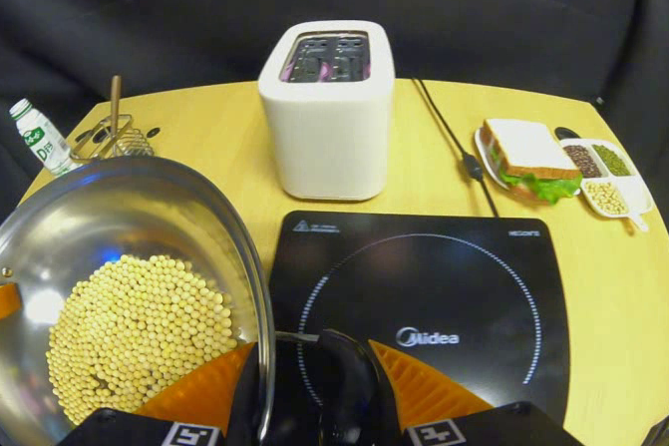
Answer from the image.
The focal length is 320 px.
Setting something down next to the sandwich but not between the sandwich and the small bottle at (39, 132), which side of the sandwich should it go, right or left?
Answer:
right
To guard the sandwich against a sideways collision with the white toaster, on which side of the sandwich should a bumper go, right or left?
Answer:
left
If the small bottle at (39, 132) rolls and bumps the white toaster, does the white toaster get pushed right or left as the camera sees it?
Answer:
right
